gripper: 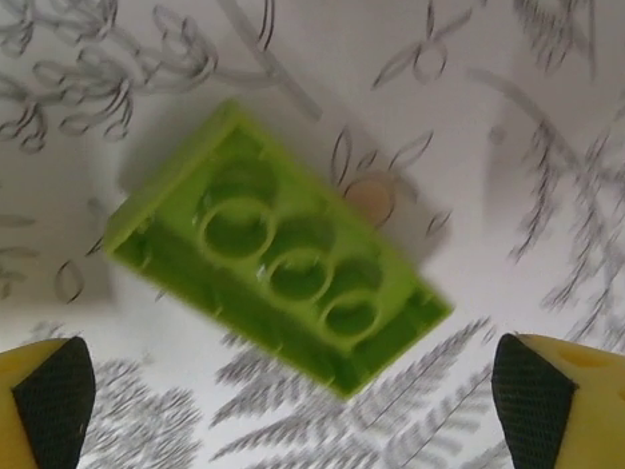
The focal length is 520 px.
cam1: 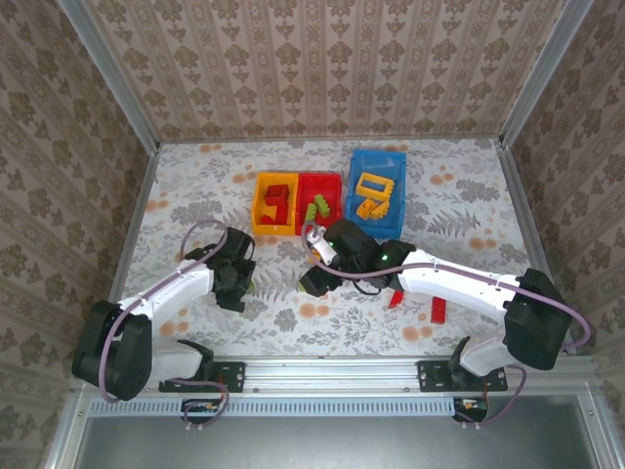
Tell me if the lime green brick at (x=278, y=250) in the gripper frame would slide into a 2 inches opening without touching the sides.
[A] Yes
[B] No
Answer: A
